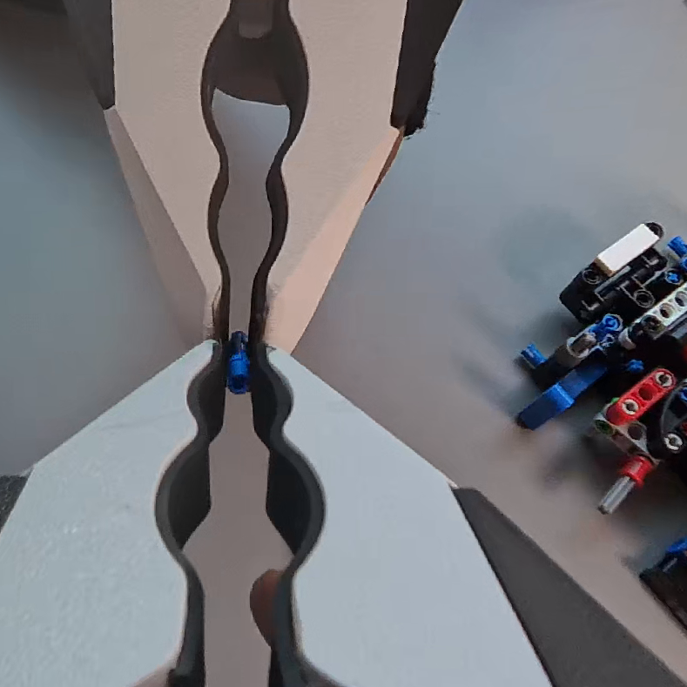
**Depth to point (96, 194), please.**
10.2 in.

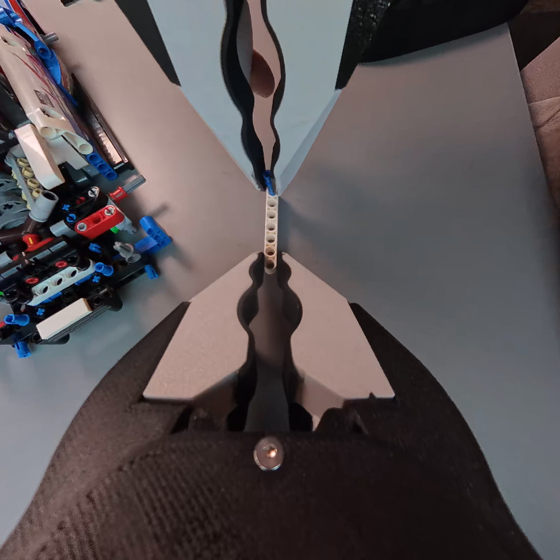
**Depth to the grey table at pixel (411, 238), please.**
6.3 in.

